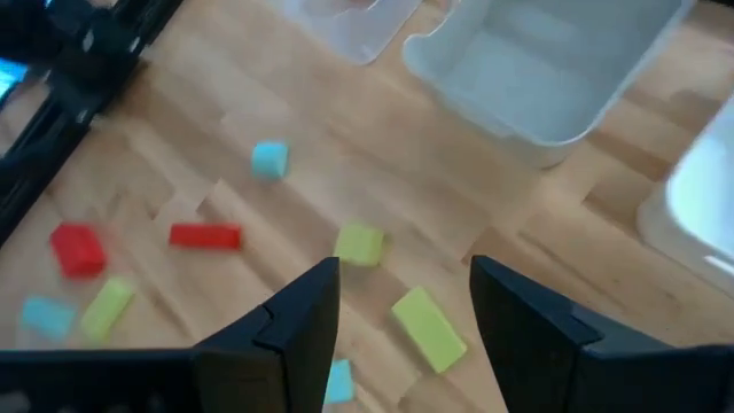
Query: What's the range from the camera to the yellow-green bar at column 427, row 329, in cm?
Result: Looks like 28.7 cm.
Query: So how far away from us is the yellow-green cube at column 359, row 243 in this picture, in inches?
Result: Maybe 12.0 in.
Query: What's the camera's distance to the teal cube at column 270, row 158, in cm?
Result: 36.7 cm or so.
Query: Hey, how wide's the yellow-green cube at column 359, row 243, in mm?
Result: About 39 mm, judging by the image.
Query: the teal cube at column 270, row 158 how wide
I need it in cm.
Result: I'd estimate 3.7 cm.
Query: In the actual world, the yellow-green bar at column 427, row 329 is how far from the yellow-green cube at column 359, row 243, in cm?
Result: Straight line: 8.5 cm.
